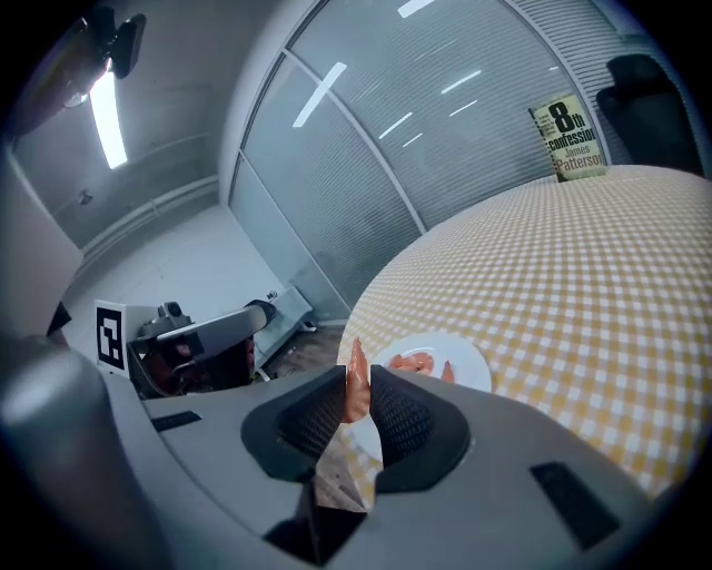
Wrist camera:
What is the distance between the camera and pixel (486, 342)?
Maybe 5.9 in.

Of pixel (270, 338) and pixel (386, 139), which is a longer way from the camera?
That's pixel (270, 338).

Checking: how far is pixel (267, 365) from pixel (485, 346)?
Around 108.5 in.

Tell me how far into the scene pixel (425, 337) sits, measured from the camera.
Depth: 7.9 in.

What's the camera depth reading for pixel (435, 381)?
Close to 3.0 in.

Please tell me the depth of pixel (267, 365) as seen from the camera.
I'd estimate 86.1 in.

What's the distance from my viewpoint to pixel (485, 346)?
Approximately 5.8 in.

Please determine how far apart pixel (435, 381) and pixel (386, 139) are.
I'd say 41.7 in.

